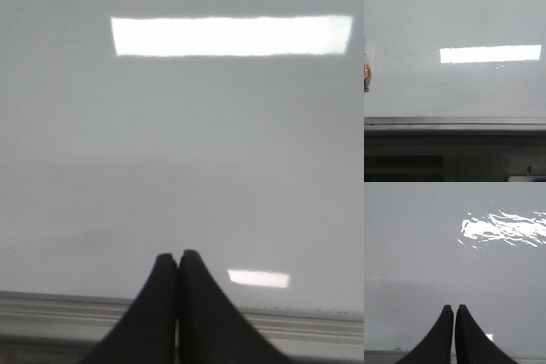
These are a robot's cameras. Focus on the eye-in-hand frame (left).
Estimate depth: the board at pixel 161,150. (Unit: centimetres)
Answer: ~18.9cm
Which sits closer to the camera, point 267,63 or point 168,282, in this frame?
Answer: Point 168,282
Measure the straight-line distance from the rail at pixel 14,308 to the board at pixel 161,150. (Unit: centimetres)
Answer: ~9.8cm
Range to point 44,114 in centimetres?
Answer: ~19.1cm
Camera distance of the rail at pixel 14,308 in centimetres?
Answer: ~18.2cm
